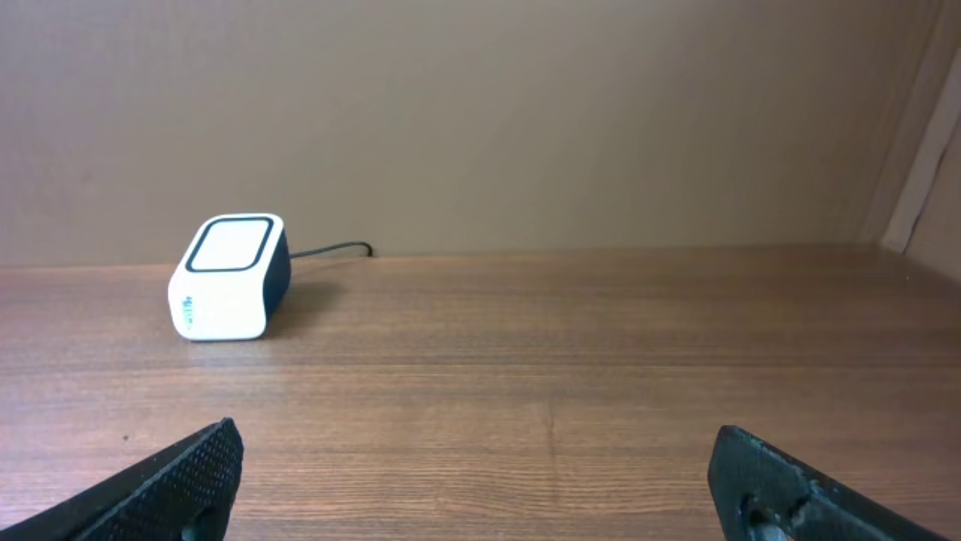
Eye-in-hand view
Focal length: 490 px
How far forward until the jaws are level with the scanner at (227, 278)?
33.2 centimetres
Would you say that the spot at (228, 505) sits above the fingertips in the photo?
no
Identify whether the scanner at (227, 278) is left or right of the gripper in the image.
left
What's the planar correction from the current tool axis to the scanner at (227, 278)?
left: 23.3 centimetres / down: 12.4 centimetres
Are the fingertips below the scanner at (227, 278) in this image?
yes
